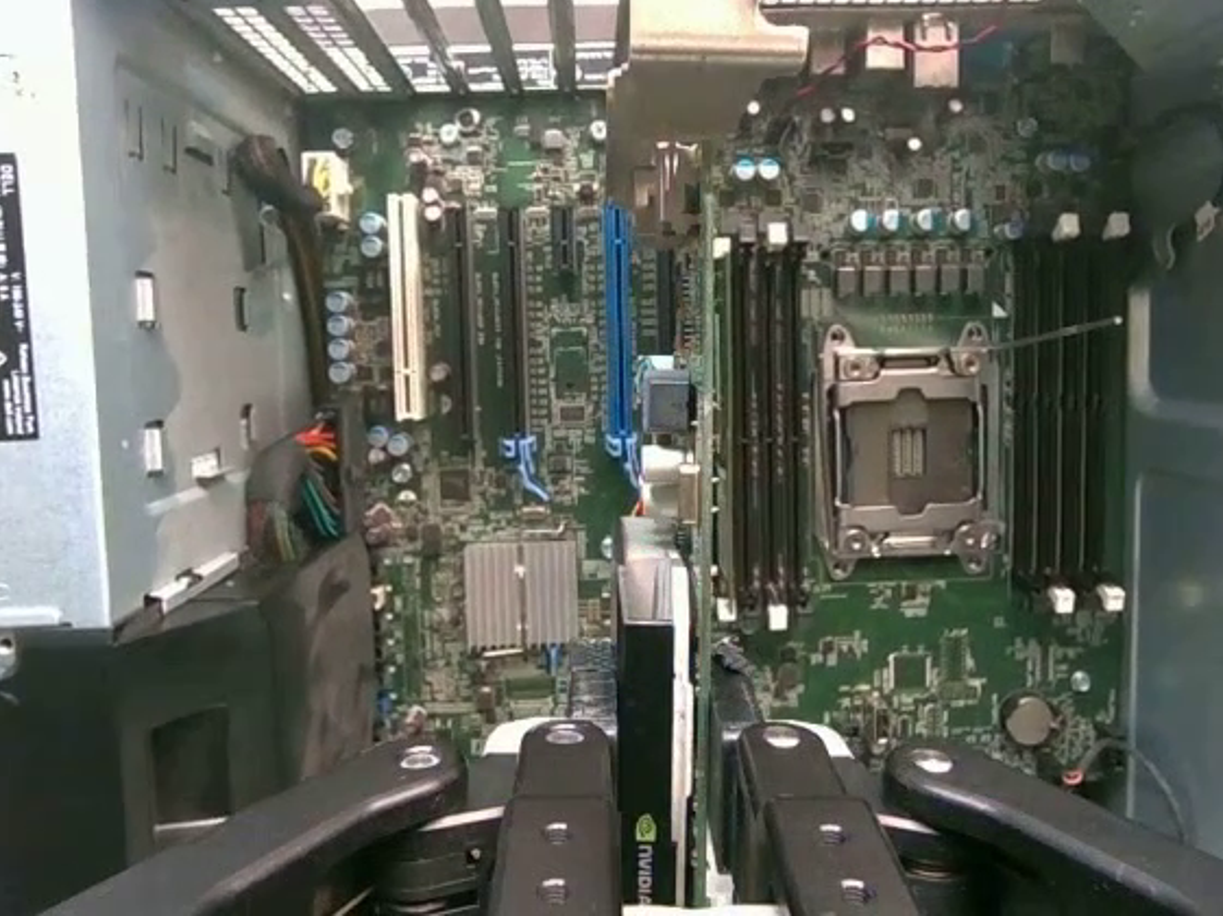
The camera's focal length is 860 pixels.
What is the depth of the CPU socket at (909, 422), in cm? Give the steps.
True size ~ 8.4 cm
Edge pixels: (907, 350), (913, 557)
Size in the image = sqrt((913 - 907)**2 + (557 - 350)**2) = 207 px
Distance = focal length * true size / size in the image = 860 * 8.4 / 207 = 34.9 cm
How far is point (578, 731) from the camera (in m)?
0.110
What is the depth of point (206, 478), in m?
0.251
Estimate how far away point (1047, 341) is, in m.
0.343
